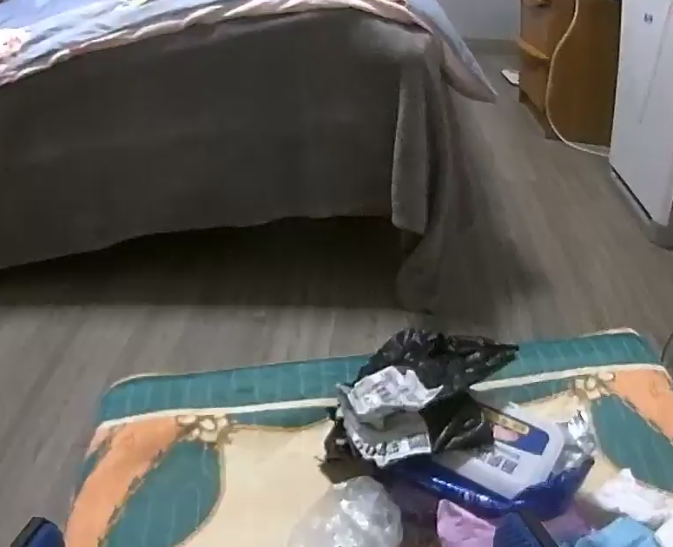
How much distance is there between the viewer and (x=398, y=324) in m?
0.874

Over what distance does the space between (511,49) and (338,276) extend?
2.598 m

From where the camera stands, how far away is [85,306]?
3.206ft

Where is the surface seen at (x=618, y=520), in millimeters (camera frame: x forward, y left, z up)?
(287, -190, -150)

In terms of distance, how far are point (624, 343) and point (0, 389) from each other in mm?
939

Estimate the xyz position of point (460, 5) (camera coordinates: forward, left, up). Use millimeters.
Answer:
(2904, -771, 1646)

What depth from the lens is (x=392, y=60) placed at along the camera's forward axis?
0.738 m

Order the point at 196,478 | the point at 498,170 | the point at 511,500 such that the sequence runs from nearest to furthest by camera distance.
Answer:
the point at 511,500, the point at 196,478, the point at 498,170

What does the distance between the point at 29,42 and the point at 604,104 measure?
1.572 m

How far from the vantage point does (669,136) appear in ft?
3.182

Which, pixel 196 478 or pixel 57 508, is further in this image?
pixel 57 508

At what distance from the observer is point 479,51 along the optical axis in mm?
2896

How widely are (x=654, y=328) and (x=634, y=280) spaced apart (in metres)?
0.151

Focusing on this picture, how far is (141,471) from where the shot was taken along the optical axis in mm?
371

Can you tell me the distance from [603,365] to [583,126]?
139.3 cm

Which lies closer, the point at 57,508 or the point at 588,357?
the point at 588,357

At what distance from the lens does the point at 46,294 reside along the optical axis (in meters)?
1.027

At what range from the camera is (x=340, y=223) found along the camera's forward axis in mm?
1171

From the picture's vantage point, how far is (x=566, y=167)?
1430 mm

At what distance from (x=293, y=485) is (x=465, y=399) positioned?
137mm

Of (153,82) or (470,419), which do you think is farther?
(153,82)

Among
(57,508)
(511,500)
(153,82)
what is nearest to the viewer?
(511,500)

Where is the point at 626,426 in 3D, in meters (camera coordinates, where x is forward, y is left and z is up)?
(0.376, -0.239, -0.113)
